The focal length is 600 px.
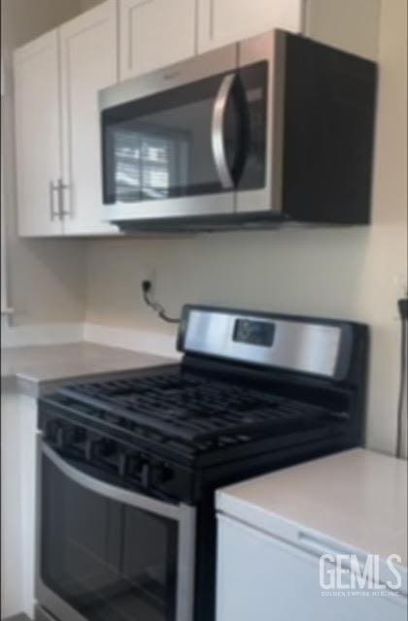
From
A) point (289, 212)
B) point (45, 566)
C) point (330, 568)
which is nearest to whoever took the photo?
point (330, 568)

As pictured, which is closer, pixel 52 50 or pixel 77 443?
pixel 77 443

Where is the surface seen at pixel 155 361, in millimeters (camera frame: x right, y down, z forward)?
(-182, 193, 2275)

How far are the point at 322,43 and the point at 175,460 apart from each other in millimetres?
1027

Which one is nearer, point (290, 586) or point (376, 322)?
point (290, 586)

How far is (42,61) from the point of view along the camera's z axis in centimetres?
231

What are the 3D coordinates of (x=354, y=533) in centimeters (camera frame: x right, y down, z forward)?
(26, 39, 104)

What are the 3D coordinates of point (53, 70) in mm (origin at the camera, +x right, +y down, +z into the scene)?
(-562, -901, 2254)

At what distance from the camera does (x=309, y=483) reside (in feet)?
4.22

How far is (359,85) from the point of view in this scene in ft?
5.02

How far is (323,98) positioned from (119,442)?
972 millimetres

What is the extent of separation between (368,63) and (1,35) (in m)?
1.61

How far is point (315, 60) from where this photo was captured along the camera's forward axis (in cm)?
142

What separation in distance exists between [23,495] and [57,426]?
1.62 feet

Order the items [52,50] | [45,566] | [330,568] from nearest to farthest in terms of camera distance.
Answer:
[330,568], [45,566], [52,50]

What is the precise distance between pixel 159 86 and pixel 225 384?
902mm

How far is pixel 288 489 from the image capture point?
125cm

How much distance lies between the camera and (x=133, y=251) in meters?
2.49

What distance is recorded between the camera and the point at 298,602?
3.53ft

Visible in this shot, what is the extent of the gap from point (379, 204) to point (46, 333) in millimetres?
1662

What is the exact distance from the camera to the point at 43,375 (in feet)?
6.53

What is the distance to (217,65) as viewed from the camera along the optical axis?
1467mm

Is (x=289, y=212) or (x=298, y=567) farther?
(x=289, y=212)
